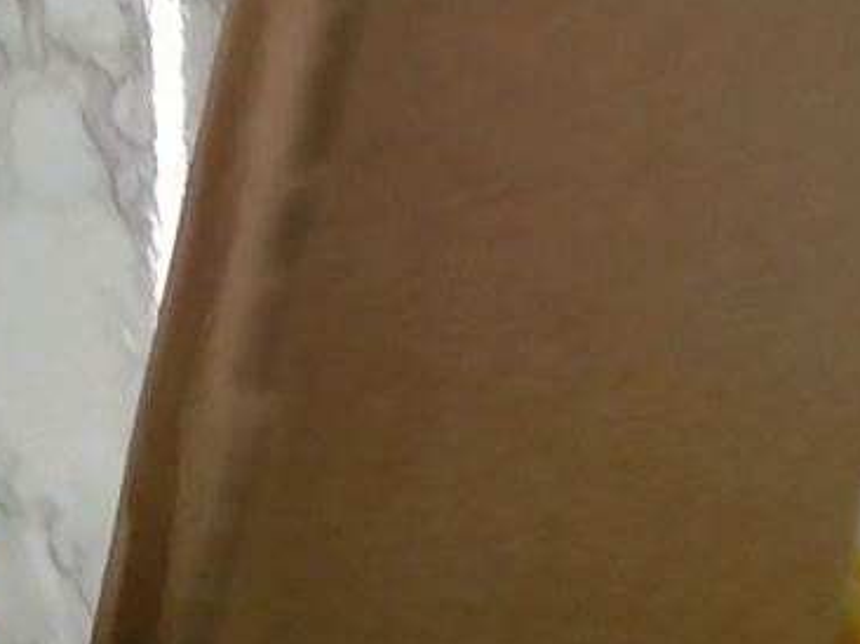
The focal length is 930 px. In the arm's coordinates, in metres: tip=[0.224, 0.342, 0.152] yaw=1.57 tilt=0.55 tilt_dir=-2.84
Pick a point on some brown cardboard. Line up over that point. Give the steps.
Brown cardboard: pixel (609, 501)
Going straight down, the gripper lands at: (350, 566)
Offset right in the picture ≈ 0.024 m
Offset up in the picture ≈ 0.012 m
Picture right, in the arm's axes = (cos(yaw), sin(yaw)) = (cos(1.57), sin(1.57)) = (0.001, 1.000)
Picture up, in the arm's axes = (-sin(yaw), cos(yaw)) = (-1.000, 0.001)
Move = offset right × picture right + offset up × picture up = 0.024 × (0.001, 1.000) + 0.012 × (-1.000, 0.001) = (-0.012, 0.024) m
New position = tip + move = (0.224, 0.342) + (-0.012, 0.024) = (0.212, 0.366) m
Length of the move = √((-0.012)² + 0.024²) = 0.027 m
Lined up before the move (within 0.02 m)? 0.027 ≥ 0.02, so no
